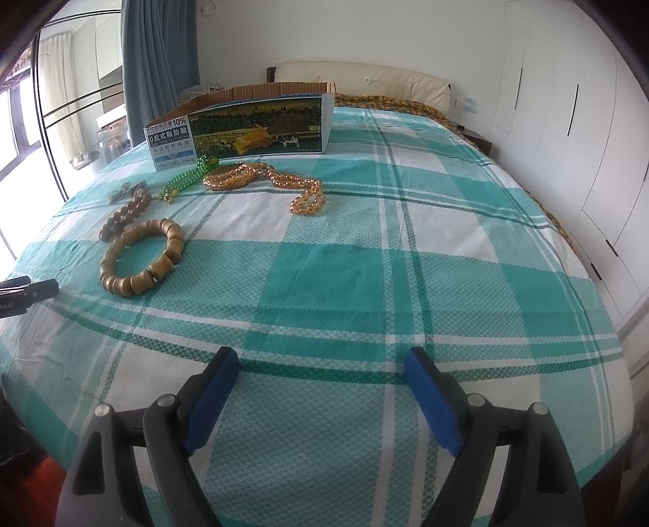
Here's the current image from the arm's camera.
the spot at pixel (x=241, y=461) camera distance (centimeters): 8.4
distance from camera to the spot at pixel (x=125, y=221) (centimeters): 20.7
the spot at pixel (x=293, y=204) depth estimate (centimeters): 20.8
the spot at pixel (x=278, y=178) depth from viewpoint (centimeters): 24.0
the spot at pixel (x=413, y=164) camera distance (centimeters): 29.3
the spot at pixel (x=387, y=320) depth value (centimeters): 13.5
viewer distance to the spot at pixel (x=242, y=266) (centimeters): 16.3
